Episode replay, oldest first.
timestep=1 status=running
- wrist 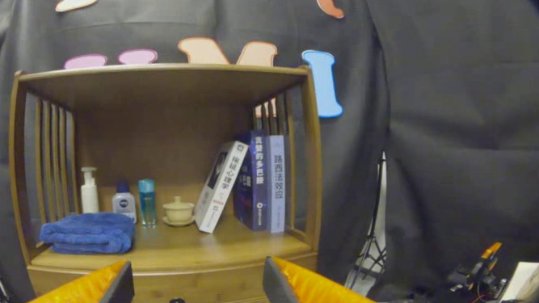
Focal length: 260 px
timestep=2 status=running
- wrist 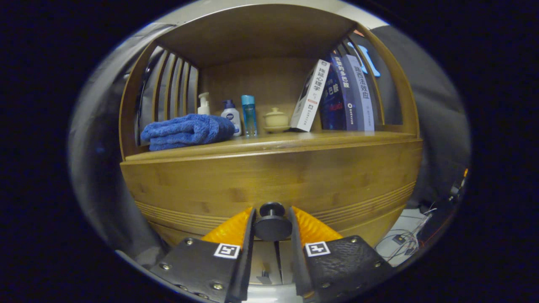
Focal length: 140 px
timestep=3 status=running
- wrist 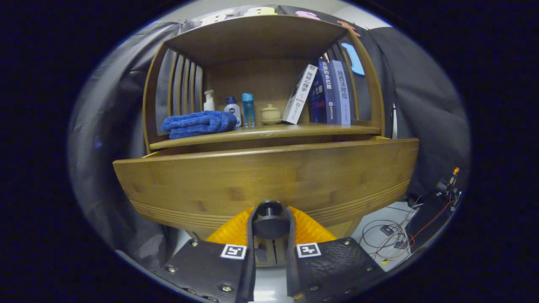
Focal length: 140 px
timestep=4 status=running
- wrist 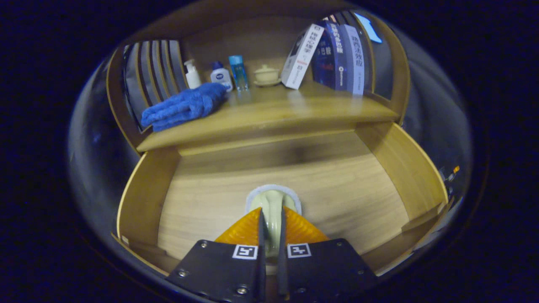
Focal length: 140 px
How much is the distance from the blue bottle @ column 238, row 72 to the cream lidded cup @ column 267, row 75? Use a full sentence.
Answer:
The cream lidded cup @ column 267, row 75 lies at a distance from the blue bottle @ column 238, row 72 of about 9.0 cm.
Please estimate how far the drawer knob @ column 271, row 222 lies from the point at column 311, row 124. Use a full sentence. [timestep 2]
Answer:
The real-world distance between the drawer knob @ column 271, row 222 and the point at column 311, row 124 is approximately 27.3 cm.
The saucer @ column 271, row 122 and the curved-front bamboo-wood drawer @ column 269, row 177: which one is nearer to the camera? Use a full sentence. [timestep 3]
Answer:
Of the saucer @ column 271, row 122 and the curved-front bamboo-wood drawer @ column 269, row 177, the lower depth value goes to the curved-front bamboo-wood drawer.
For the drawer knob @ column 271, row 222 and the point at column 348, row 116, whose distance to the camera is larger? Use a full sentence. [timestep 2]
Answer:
Between the drawer knob @ column 271, row 222 and the point at column 348, row 116, the object deeper in the scene is the point at column 348, row 116.
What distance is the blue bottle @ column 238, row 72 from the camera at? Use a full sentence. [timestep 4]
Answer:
The distance between the lens and the blue bottle @ column 238, row 72 is 32.7 cm.
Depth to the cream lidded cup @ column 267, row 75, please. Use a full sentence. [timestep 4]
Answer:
Seen from the camera, the cream lidded cup @ column 267, row 75 lies at a depth of 32.0 cm.
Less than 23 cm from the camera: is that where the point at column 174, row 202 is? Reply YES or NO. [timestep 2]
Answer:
YES
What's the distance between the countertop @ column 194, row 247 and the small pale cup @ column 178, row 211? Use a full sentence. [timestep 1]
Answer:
The Euclidean distance from the countertop @ column 194, row 247 to the small pale cup @ column 178, row 211 measures 15.7 cm.
